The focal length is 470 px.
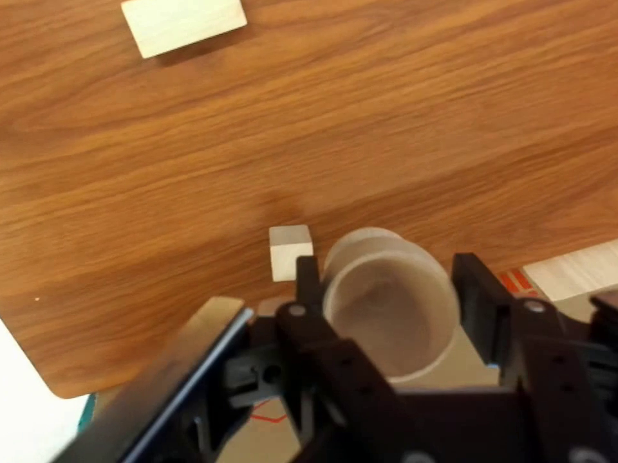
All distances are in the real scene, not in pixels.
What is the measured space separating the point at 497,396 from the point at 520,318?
3.2 cm

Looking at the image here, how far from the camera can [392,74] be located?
30.1 centimetres

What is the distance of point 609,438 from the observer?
2.87 inches

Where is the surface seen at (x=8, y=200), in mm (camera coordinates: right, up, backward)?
(-195, 20, -309)

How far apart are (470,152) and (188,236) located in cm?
20.5

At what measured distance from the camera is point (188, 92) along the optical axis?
0.965 ft

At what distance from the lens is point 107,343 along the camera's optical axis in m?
0.362

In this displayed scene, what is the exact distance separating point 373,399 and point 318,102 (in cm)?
24.8

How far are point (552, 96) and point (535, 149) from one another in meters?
0.036

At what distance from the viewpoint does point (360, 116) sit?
0.310 meters

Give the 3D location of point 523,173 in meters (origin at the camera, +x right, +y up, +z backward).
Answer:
(0.153, 0.042, -0.336)

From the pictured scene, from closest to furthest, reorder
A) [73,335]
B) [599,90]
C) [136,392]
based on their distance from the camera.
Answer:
[136,392] → [599,90] → [73,335]

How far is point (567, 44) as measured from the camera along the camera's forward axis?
0.302 meters

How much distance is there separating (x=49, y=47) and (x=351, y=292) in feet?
0.777

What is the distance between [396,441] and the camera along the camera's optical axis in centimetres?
7.2

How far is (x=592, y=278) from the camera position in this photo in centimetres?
35.7

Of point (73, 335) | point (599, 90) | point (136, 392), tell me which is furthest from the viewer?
point (73, 335)

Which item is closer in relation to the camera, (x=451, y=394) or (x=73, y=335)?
(x=451, y=394)

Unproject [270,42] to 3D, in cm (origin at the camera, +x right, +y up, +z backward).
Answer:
(-2.4, 11.5, -28.8)

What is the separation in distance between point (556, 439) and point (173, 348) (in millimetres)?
77

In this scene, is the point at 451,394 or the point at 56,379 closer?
the point at 451,394

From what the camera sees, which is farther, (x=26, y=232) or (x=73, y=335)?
(x=73, y=335)

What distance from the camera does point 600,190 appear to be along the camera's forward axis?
346mm
